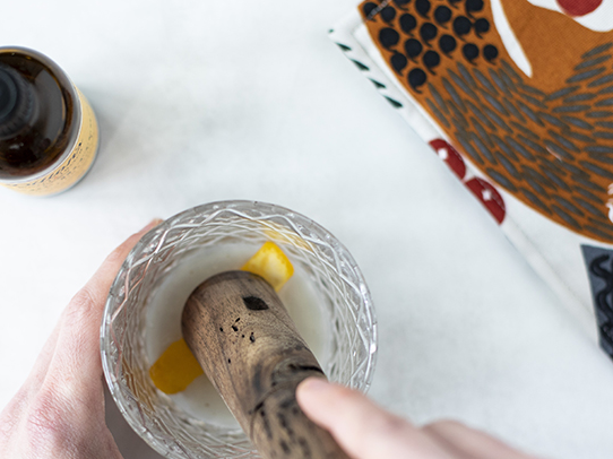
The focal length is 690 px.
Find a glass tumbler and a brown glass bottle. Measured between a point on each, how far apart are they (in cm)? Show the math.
Glass tumbler: pixel (191, 249), depth ≈ 22.2 cm
Brown glass bottle: pixel (20, 121), depth ≈ 21.1 cm
Gap in the image plane ≈ 6.4 cm
Depth gap = 22.2 − 21.1 = 1.1 cm
Total distance = √(gap in the image plane² + depth gap²) = √(6.4² + 1.1²) = 6.5 cm
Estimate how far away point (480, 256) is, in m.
0.27
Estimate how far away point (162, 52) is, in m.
0.27
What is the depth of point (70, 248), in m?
0.27
